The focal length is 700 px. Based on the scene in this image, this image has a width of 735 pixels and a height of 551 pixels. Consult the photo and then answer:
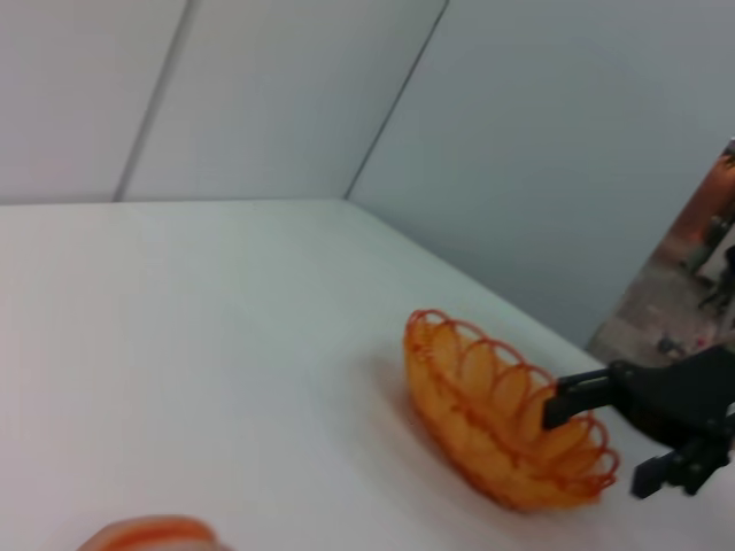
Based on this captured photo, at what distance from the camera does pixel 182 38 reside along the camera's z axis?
51.6cm

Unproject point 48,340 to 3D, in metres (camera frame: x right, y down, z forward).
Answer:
(-0.161, 0.032, 0.366)

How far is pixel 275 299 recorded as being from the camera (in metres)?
0.539

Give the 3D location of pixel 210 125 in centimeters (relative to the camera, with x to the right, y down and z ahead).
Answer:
(-12.8, -13.2, 60.1)

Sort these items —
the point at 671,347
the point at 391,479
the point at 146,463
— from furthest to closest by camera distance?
1. the point at 671,347
2. the point at 391,479
3. the point at 146,463

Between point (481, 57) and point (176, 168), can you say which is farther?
point (481, 57)

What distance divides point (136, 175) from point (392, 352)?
248 millimetres

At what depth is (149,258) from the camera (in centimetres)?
50.0

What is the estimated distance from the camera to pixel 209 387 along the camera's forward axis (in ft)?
1.300

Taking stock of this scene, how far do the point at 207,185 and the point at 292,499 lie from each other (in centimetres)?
37.5

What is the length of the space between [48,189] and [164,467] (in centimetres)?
26.3

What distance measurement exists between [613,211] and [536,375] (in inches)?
13.66

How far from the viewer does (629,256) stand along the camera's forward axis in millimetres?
819

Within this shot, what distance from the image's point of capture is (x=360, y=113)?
2.678ft

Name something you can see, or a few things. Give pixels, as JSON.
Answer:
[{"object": "basket", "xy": [482, 402]}]

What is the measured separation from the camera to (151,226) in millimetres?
548

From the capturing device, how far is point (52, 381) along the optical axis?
0.339 metres

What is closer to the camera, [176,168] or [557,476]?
[557,476]
